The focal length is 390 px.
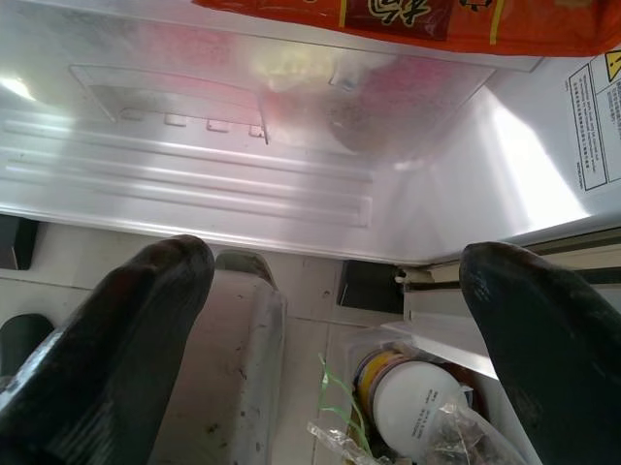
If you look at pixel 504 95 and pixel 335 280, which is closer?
pixel 504 95

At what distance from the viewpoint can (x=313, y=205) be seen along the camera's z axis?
1.519 ft

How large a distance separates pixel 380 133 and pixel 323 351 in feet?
1.073

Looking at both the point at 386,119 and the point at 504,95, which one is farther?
the point at 386,119

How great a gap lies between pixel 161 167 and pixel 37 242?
25.9 centimetres

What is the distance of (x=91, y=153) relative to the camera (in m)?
0.469

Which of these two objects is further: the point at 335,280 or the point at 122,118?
the point at 335,280

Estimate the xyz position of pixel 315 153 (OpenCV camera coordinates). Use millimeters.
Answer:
(7, -89, 458)

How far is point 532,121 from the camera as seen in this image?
0.893ft

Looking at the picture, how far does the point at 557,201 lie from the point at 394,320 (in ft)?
1.135

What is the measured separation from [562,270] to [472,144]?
1.038 feet

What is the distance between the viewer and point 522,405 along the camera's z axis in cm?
8.0

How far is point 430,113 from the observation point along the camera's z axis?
375 millimetres

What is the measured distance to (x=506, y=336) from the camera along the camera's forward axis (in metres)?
0.085

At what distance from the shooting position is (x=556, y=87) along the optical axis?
0.797 feet

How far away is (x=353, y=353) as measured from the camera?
565 mm

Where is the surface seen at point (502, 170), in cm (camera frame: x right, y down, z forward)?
(15.6, -4.7, 31.5)
